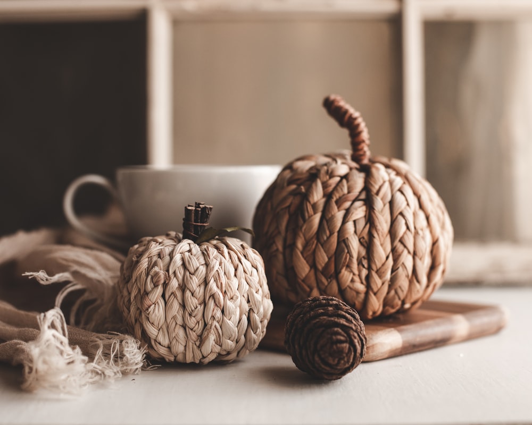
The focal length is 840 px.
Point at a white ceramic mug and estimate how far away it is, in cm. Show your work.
Pixel: (174, 193)
Opposite edges: (64, 207), (268, 185)
Apparent size = √((268 − 64)² + (207 − 185)²) = 205 px
Physical size ≈ 15.9 cm
Depth = focal length × physical size ÷ apparent size = 840 × 15.9 ÷ 205 = 65.2 cm
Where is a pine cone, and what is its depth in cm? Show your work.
Pixel: (325, 337)
Opposite edges: (297, 303), (350, 370)
Apparent size = √((350 − 297)² + (370 − 303)²) = 85 px
Physical size ≈ 5.0 cm
Depth = focal length × physical size ÷ apparent size = 840 × 5.0 ÷ 85 = 49.4 cm
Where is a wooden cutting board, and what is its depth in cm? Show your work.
Pixel: (410, 328)
Opposite edges: (264, 338), (504, 321)
Apparent size = √((504 − 264)² + (338 − 321)²) = 241 px
Physical size ≈ 16.6 cm
Depth = focal length × physical size ÷ apparent size = 840 × 16.6 ÷ 241 = 57.9 cm
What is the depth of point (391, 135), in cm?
81.7
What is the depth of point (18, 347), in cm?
51.1
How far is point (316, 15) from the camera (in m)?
0.814
